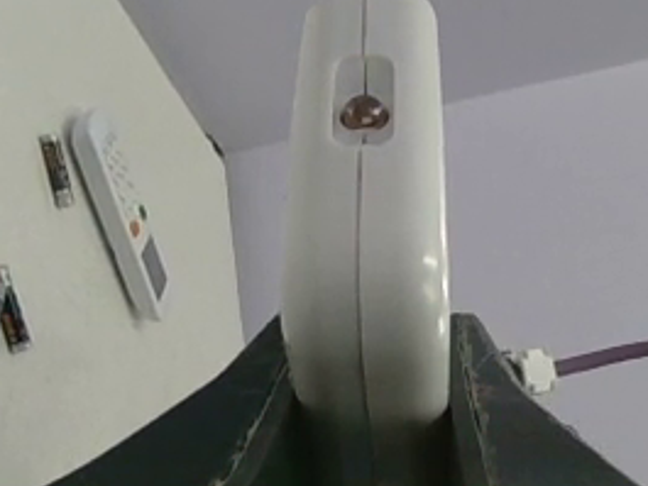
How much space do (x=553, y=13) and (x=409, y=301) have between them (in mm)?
843

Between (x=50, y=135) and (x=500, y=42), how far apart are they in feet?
1.61

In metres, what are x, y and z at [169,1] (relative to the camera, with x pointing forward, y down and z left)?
(0.827, -0.206, 0.129)

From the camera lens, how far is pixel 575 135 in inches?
38.37

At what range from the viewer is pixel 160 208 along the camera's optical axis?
762mm

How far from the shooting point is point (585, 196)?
0.94 meters

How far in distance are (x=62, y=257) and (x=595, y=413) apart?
0.52m

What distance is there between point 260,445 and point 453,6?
2.675 feet

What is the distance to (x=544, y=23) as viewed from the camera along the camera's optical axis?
0.90 metres

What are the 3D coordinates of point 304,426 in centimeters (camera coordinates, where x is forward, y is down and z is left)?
(10.9, 2.0, 0.2)

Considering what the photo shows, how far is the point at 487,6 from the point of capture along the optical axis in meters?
0.87

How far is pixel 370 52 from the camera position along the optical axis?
0.364 ft

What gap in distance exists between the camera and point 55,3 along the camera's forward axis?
633mm

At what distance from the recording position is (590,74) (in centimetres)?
99.2

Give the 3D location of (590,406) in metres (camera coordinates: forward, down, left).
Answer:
(0.864, 0.150, -0.244)

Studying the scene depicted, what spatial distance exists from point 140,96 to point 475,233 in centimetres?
36.4

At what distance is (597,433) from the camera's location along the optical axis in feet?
2.81
